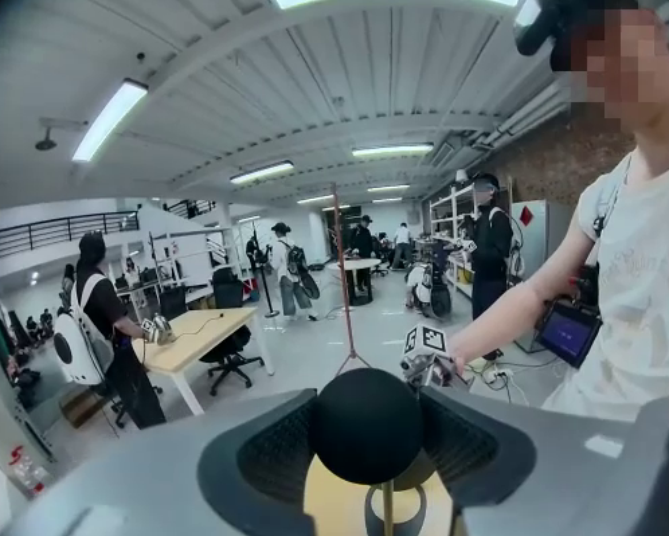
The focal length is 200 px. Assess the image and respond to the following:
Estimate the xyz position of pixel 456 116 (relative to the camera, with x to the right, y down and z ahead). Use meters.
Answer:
(1.591, -2.184, 2.208)

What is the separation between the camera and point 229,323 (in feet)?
5.255

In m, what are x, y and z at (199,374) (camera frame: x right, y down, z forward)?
(-1.695, 1.238, 2.103)

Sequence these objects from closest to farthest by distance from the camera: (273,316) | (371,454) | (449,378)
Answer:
(371,454) < (449,378) < (273,316)

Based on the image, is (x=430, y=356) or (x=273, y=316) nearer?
(x=430, y=356)

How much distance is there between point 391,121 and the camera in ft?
8.089

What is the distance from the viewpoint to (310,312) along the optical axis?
3650 millimetres

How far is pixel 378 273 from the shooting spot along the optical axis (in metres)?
5.931

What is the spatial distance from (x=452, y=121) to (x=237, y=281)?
3.398 meters

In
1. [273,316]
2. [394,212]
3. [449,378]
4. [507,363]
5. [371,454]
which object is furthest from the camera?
[394,212]

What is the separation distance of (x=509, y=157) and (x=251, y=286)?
5.855m

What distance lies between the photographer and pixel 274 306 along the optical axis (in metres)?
4.283

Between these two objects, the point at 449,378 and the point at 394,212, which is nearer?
the point at 449,378

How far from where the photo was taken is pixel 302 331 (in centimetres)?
302.0

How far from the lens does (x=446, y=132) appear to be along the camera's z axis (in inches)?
108.96

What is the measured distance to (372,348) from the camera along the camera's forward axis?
7.410ft

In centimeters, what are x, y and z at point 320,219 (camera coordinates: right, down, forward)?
(-40.7, -136.1, 572.3)

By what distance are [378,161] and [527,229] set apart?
3.690m

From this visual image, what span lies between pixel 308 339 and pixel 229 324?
1.362 m

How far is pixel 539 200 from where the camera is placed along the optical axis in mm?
1199

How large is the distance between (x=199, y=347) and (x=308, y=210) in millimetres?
4975

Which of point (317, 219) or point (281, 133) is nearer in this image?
point (281, 133)

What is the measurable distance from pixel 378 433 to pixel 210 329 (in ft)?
5.887
